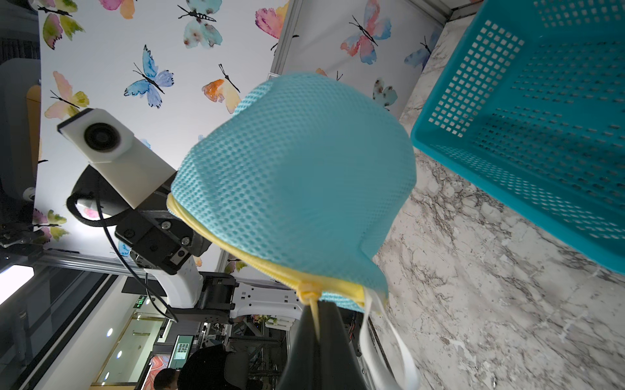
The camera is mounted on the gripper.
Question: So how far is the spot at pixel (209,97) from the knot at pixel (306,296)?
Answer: I get 69.2 cm.

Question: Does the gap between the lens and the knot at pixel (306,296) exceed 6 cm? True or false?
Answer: True

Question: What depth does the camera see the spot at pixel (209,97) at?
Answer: Its depth is about 63.5 cm.

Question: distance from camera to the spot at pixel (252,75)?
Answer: Around 62.6 cm.

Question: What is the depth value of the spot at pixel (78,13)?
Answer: Maybe 51.8 cm.

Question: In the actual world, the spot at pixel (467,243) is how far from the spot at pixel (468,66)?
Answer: Around 29.6 cm.

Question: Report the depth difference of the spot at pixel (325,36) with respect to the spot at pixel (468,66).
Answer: Roughly 21.9 cm farther from the camera.

